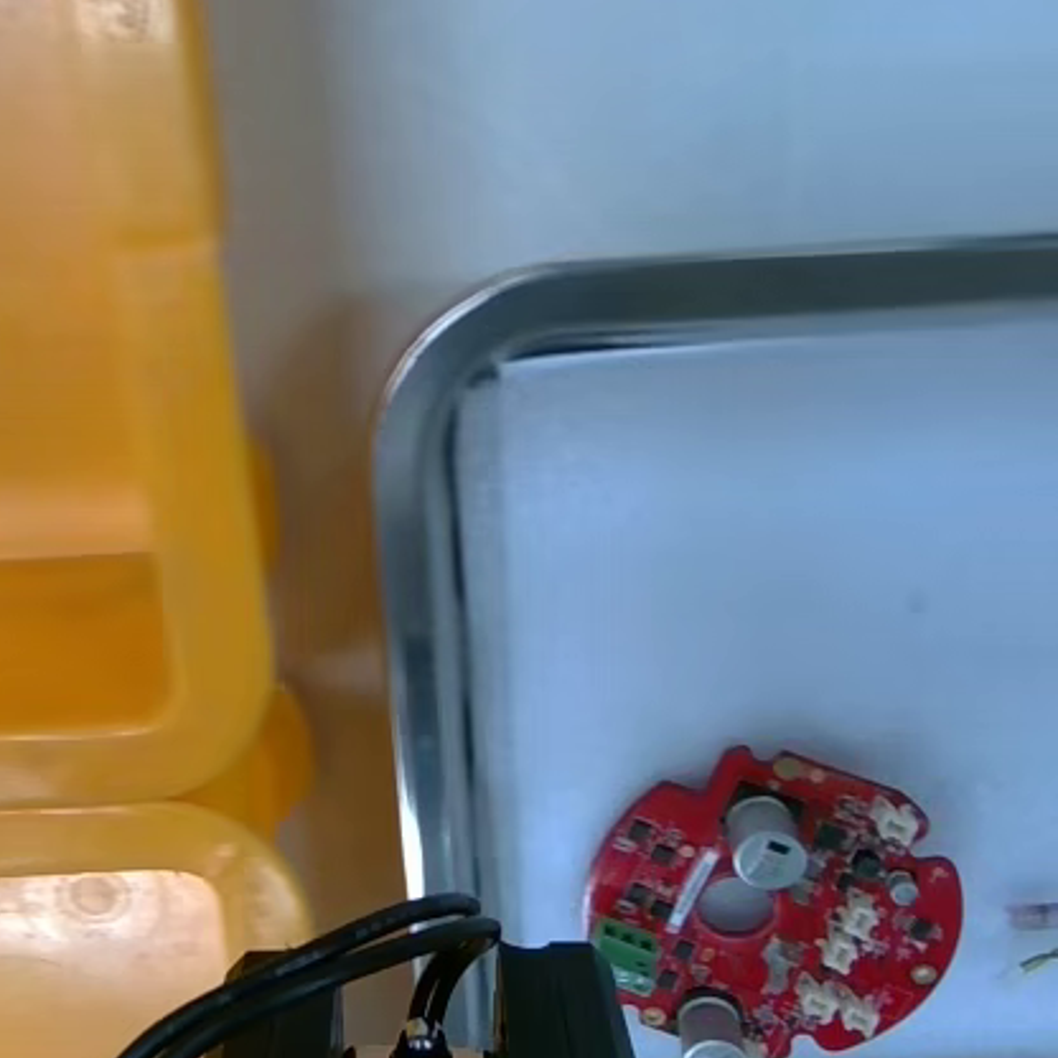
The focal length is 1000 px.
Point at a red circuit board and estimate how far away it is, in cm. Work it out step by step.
Position in the image: (639, 891)
Edge pixels: (599, 853), (950, 958)
Apparent size = sqrt((950 - 599)^2 + (958 - 853)^2) = 366 px
True size ≈ 9.1 cm
Distance = focal length * true size / apparent size = 1000 * 9.1 / 366 = 24.9 cm
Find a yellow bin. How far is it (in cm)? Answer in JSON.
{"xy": [52, 563], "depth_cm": 22.6}
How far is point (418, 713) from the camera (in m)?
0.215
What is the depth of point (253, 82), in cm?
19.6
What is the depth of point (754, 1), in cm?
19.2
